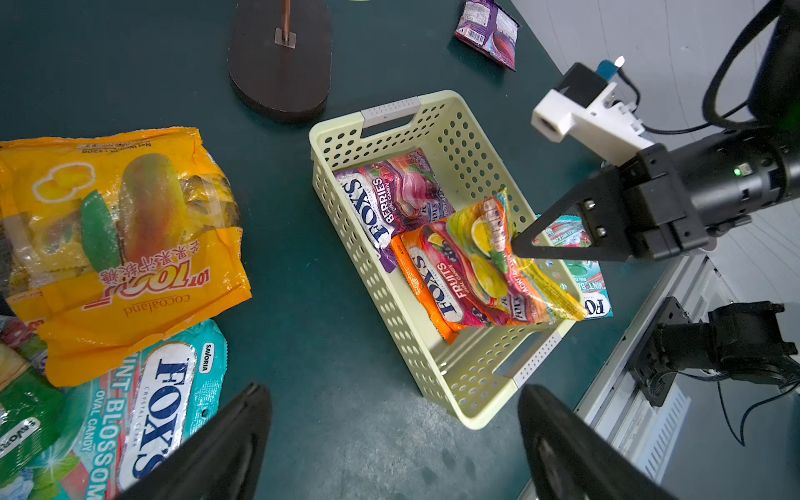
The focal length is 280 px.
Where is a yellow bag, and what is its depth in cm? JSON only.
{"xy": [121, 211], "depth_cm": 21.1}
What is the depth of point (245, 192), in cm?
30.1
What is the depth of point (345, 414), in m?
0.272
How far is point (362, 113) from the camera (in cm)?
28.0
